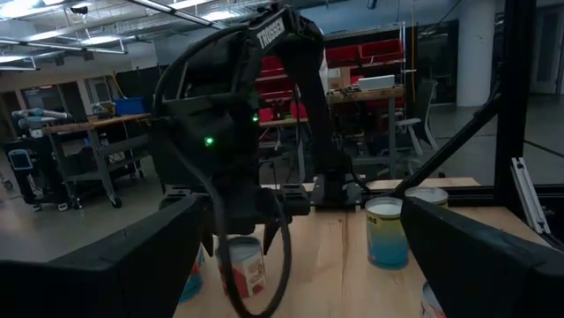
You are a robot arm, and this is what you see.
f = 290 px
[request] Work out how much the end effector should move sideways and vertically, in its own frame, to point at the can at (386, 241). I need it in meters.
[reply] The gripper should go 0.150 meters to the right and 0.215 meters down.
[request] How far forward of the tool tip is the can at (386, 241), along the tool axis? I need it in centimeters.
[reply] The can at (386, 241): 28.2 centimeters.
